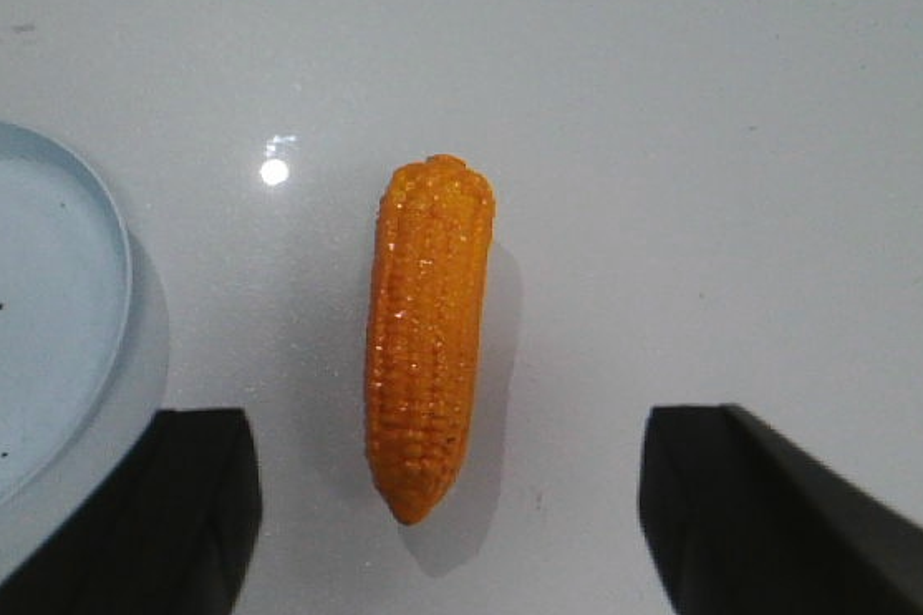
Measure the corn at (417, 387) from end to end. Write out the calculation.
Actual size ≈ 13.7 cm
Edge pixels: (403, 523), (442, 155)
Size in pixels = √((442 - 403)² + (523 - 155)²) = 370 px
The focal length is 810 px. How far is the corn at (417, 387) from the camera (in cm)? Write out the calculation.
Depth = focal length · actual size / size in pixels = 810 · 13.7 / 370 = 30.0 cm
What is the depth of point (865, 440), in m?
0.305
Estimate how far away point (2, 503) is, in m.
0.303
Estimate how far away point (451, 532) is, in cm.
29.9
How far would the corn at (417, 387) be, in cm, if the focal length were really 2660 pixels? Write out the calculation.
Depth = focal length · actual size / size in pixels = 2660 · 13.7 / 370 = 98.5 cm
